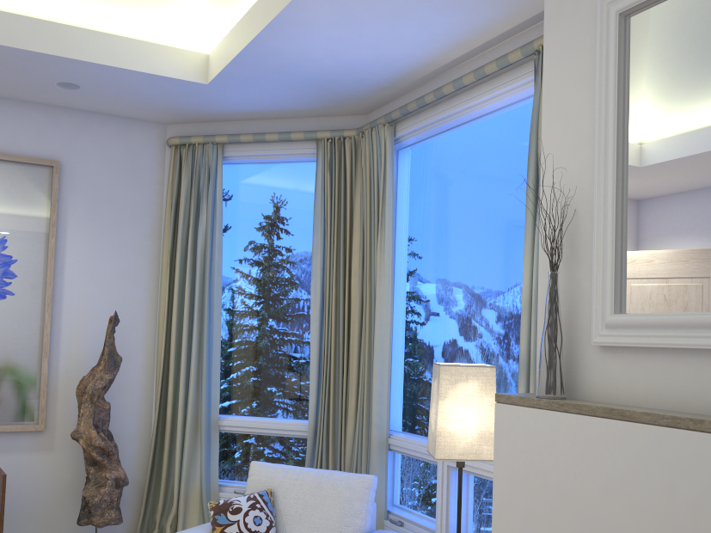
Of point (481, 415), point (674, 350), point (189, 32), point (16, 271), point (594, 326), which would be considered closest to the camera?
point (674, 350)

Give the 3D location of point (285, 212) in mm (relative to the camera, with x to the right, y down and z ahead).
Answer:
(-394, -303, 4335)

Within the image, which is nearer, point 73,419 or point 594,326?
point 594,326

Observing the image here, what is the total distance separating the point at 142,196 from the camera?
174 inches

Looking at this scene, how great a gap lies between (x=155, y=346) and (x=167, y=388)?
0.84 ft

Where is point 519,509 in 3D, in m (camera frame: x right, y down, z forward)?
(0.45, 0.67, 2.07)

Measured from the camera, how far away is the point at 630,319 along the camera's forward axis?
1856 millimetres

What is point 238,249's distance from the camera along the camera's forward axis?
14.4 feet

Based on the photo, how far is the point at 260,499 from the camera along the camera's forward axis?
127 inches

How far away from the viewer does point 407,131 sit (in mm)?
3745

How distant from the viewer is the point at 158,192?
4.47m

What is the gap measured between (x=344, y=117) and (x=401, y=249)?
86cm

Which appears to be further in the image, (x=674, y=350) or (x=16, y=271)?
(x=16, y=271)

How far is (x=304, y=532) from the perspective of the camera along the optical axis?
3.17m

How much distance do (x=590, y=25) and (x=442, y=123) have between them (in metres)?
1.43

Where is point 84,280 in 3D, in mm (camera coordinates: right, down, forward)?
(-1501, 80, 4246)

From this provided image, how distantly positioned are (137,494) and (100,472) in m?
0.39

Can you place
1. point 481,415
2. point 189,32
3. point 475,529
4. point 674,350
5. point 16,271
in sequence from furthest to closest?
point 16,271 > point 189,32 > point 475,529 > point 481,415 > point 674,350

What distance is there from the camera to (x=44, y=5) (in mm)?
3538

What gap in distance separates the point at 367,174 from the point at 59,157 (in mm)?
1716

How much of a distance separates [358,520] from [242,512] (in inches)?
19.5

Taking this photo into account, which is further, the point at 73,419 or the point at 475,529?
the point at 73,419

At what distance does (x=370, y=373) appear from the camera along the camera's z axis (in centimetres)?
386
